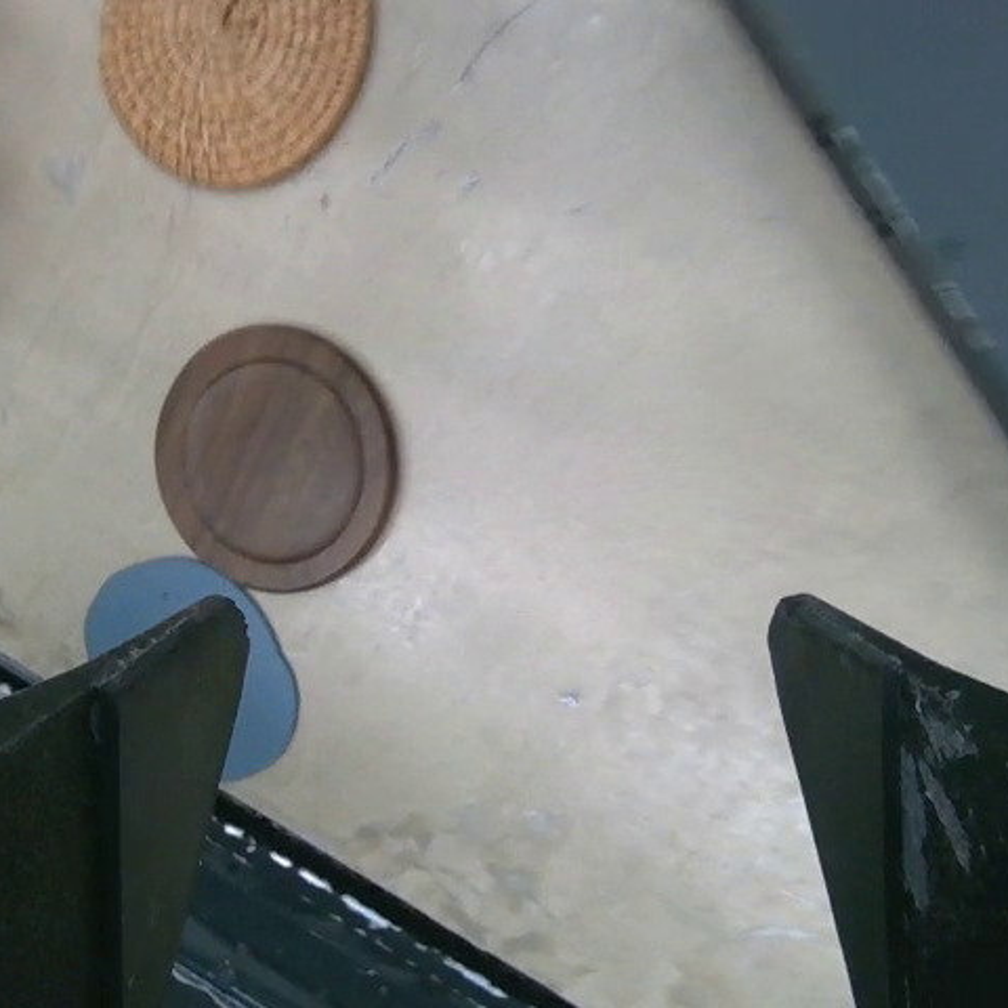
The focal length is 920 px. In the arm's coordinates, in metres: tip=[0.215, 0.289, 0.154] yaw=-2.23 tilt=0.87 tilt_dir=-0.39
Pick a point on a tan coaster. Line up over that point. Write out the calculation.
Tan coaster: pixel (229, 74)
Spot straight below the gripper: (650, 539)
Gap right in the image ~ -0.135 m
Gap up in the image ~ 0.150 m
Image right, in the arm's axes = (cos(yaw), sin(yaw)) = (cos(-2.23), sin(-2.23)) = (-0.612, -0.790)
Image up, in the arm's axes = (-sin(yaw), cos(yaw)) = (0.790, -0.612)
Move = gap right * image right + gap up * image up = -0.135 * (-0.612, -0.790) + 0.150 * (0.790, -0.612) = (0.201, 0.015) m
Goal = tip + move = (0.215, 0.289) + (0.201, 0.015) = (0.416, 0.304) m
Length of the move = sqrt(0.201**2 + 0.015**2) = 0.202 m
Lined up already (within 0.02 m)? 0.202 >= 0.02, so no
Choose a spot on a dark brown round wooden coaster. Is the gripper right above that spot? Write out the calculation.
Dark brown round wooden coaster: pixel (274, 439)
Spot straight below the gripper: (650, 539)
Gap right in the image ~ -0.124 m
Gap up in the image ~ 0.031 m
Image right, in the arm's axes = (cos(yaw), sin(yaw)) = (cos(-2.23), sin(-2.23)) = (-0.612, -0.790)
Image up, in the arm's axes = (-sin(yaw), cos(yaw)) = (0.790, -0.612)
Move = gap right * image right + gap up * image up = -0.124 * (-0.612, -0.790) + 0.031 * (0.790, -0.612) = (0.100, 0.079) m
Goal = tip + move = (0.215, 0.289) + (0.100, 0.079) = (0.315, 0.368) m
Length of the move = sqrt(0.100**2 + 0.079**2) = 0.127 m
Lined up (within 0.02 m)? 0.127 >= 0.02, so no
